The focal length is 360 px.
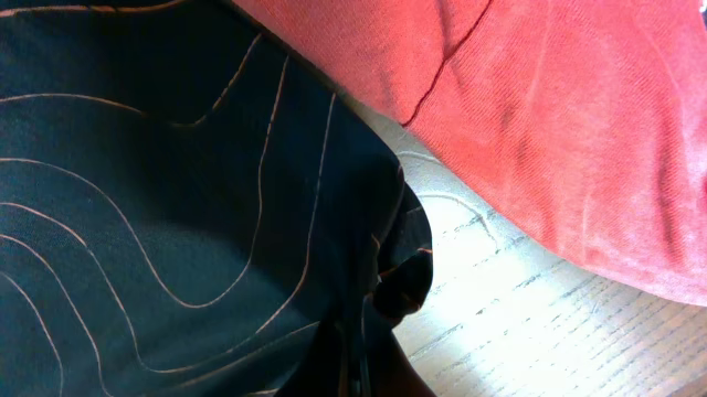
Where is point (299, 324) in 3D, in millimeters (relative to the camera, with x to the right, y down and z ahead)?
(-18, 45, 125)

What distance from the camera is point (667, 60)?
9.3 centimetres

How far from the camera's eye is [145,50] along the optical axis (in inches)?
3.52

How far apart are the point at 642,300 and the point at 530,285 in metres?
0.048

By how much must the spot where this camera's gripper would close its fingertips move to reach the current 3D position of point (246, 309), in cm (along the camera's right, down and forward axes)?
(-3.5, 0.3, 2.6)

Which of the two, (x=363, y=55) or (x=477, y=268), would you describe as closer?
(x=363, y=55)

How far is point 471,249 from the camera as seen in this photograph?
121 millimetres

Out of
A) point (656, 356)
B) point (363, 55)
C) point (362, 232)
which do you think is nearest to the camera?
point (363, 55)

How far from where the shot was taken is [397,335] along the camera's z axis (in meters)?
0.133

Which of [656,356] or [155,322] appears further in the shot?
[656,356]

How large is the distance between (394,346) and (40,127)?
0.346 feet

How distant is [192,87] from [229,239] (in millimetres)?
46

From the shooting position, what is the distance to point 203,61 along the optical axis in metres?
0.092

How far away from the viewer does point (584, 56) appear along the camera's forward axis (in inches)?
3.50

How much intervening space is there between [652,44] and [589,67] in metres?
0.018

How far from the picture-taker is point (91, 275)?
114 millimetres

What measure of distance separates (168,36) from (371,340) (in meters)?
0.087

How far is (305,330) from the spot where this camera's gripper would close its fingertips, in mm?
37

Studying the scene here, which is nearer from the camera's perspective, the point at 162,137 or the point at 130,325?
the point at 162,137

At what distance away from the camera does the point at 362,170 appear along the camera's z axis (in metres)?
0.105

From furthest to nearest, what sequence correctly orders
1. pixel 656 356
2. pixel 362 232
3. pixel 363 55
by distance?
pixel 656 356 > pixel 362 232 > pixel 363 55

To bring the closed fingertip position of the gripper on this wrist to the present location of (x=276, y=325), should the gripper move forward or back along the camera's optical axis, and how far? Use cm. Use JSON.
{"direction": "forward", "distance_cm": 3.0}

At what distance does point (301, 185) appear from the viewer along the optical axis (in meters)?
0.107

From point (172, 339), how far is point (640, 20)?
16.7 centimetres

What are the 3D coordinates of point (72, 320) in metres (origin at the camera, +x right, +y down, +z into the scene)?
(-0.094, 0.042, 0.120)

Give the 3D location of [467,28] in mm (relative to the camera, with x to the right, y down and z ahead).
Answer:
(27, -39, 82)

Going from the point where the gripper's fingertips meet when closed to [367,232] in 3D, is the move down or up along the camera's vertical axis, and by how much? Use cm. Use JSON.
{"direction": "up", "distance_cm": 2.4}
